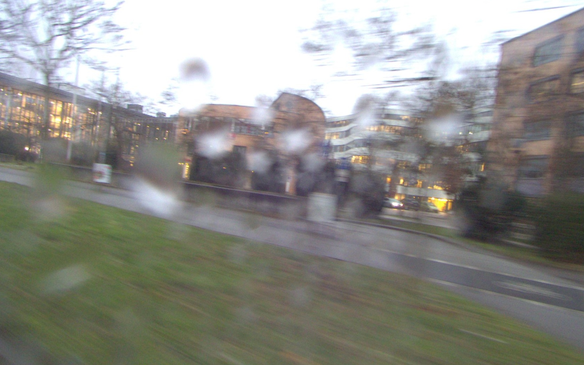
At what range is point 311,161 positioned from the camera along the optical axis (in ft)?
71.9

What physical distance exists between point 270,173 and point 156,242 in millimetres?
14434

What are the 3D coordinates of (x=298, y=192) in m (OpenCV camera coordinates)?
(0.43, 0.63, 21.67)

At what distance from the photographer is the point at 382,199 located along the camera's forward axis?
17.4 meters

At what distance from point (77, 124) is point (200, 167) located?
33.3 ft

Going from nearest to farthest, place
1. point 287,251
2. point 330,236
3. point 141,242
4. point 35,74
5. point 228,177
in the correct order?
1. point 141,242
2. point 287,251
3. point 330,236
4. point 35,74
5. point 228,177

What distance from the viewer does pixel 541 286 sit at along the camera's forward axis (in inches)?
272

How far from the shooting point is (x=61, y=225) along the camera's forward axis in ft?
23.7

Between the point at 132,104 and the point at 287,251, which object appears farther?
the point at 132,104

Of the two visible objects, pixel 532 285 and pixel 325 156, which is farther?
pixel 325 156

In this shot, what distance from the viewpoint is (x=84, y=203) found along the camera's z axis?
11.0m

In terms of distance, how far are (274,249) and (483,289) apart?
417 cm

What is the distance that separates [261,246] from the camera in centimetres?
773

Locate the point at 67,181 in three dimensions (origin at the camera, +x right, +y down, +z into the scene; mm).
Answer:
(-13140, -30, 20726)

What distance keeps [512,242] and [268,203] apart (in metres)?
10.6

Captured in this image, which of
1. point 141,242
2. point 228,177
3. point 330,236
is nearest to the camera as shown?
point 141,242

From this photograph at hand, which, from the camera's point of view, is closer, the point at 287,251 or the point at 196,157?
the point at 287,251

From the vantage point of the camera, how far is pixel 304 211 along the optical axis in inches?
719

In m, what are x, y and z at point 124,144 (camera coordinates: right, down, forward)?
(-12.74, -2.74, 27.02)

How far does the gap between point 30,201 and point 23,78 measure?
435 centimetres

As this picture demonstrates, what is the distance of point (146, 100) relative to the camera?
2930 centimetres

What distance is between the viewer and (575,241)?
984cm

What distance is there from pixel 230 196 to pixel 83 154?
2535 cm
